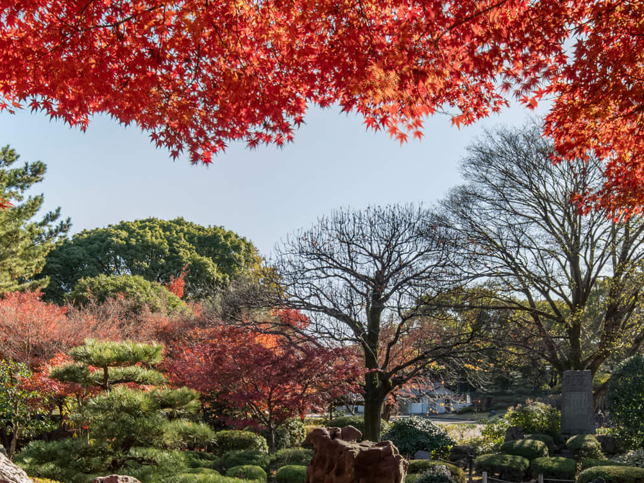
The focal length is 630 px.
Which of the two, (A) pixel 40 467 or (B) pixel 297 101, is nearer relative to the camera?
(B) pixel 297 101

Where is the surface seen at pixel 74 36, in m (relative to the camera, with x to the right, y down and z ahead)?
(-1.74, -1.41, 4.54)

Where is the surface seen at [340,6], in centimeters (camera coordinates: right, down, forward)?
(14, -169, 479)

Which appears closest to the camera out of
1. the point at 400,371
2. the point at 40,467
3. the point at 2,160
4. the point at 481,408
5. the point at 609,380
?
the point at 40,467

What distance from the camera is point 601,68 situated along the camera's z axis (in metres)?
4.84

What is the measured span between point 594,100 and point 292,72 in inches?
93.4

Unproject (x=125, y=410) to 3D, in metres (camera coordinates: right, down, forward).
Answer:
(-2.91, 2.53, 9.04)

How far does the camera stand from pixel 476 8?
4.67m

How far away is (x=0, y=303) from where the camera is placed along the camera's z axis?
54.5 feet

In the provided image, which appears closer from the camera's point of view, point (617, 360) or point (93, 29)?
point (93, 29)

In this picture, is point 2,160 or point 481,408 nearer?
point 2,160

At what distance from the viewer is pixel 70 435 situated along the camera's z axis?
15576mm

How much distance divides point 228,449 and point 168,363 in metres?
2.81

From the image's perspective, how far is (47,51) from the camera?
184 inches

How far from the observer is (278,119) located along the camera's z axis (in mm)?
5338

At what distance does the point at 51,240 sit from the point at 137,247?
32.4 feet

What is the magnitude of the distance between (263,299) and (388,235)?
3224 mm

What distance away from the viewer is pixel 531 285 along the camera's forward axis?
19.0m

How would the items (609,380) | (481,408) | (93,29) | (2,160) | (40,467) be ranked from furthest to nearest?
(481,408)
(2,160)
(609,380)
(40,467)
(93,29)

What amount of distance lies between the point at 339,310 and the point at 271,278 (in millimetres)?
2258

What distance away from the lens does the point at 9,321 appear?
15825mm

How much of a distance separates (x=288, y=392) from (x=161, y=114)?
10.7 metres

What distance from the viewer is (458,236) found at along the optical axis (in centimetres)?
1814
